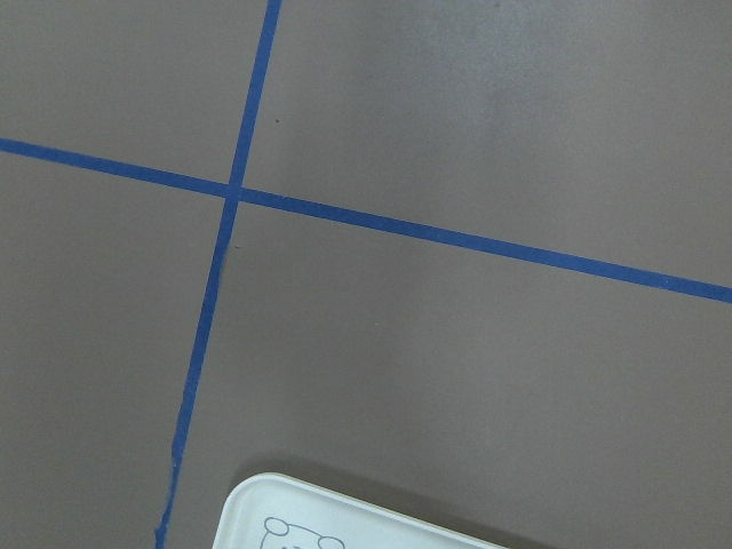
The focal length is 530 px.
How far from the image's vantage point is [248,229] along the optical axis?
0.385 m

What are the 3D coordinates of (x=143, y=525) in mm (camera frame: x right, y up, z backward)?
(-166, -189, -393)

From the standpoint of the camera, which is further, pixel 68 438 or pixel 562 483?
pixel 68 438

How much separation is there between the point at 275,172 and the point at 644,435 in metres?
0.318

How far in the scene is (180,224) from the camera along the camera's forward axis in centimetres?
39.0

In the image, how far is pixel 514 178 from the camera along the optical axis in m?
0.369

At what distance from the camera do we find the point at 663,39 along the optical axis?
0.359m

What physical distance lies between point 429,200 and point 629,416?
0.204 metres

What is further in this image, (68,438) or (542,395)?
(68,438)

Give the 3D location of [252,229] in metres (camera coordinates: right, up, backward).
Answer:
(-0.083, 0.032, -0.385)

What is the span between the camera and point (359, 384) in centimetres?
37.9

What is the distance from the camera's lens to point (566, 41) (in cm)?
36.5

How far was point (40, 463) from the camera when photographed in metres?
0.400

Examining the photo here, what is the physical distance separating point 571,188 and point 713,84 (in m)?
0.117

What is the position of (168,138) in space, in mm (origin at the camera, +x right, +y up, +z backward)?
(-146, 99, -390)

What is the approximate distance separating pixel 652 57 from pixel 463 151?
14.2 cm

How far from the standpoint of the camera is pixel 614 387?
14.33 inches

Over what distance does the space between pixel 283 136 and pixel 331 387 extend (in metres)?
0.185

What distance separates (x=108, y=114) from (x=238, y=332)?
0.190 metres

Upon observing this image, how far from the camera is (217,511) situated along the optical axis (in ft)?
1.274
